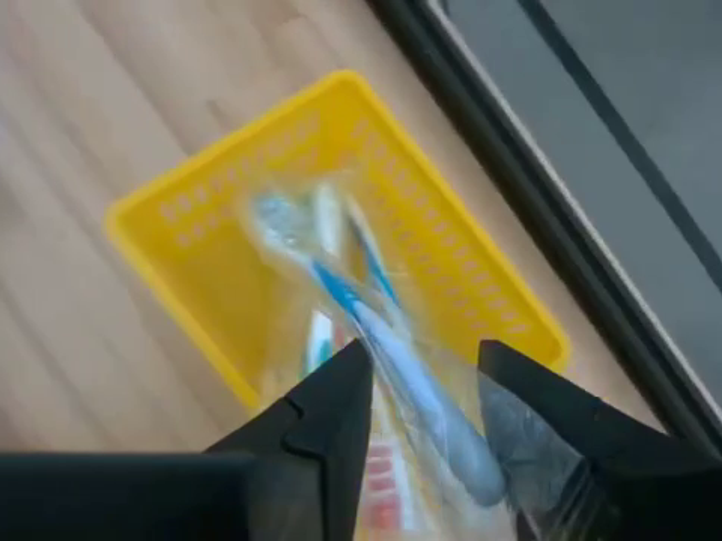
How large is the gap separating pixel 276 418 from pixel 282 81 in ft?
0.732

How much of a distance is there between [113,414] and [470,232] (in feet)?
0.549

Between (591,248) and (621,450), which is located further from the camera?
(591,248)

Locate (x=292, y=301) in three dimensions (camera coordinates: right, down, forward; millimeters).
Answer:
(-29, 13, 208)

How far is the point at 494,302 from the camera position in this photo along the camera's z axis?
0.208m

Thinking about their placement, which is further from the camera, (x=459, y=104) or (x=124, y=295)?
(x=459, y=104)

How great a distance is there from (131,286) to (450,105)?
0.187 meters

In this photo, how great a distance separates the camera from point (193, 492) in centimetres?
3.5

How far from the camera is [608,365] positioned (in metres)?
0.263

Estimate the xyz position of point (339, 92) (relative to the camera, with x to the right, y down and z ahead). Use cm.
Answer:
(-0.9, -7.3, 20.2)

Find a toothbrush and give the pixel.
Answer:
(385, 353)

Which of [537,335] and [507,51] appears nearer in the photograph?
[537,335]

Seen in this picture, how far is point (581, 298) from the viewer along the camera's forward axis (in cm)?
26.4

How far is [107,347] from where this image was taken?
0.214 m

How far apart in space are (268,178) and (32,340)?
0.118 m

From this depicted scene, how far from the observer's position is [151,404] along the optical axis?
21.3cm

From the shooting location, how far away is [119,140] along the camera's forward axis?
9.15 inches

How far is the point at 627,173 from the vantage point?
1.339 meters
